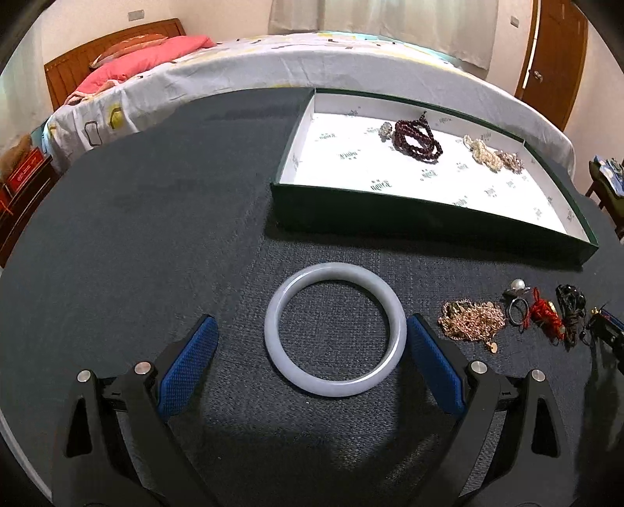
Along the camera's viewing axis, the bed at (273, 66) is 39.6 centimetres out.
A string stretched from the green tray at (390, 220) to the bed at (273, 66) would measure 47.4 centimetres.
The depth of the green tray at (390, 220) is 13.6 centimetres.
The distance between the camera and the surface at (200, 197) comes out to 17.2 centimetres.
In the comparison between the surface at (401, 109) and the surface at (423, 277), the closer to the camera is the surface at (423, 277).
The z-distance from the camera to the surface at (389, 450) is 7.7 centimetres.
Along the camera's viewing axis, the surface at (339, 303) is 12.3 centimetres out.
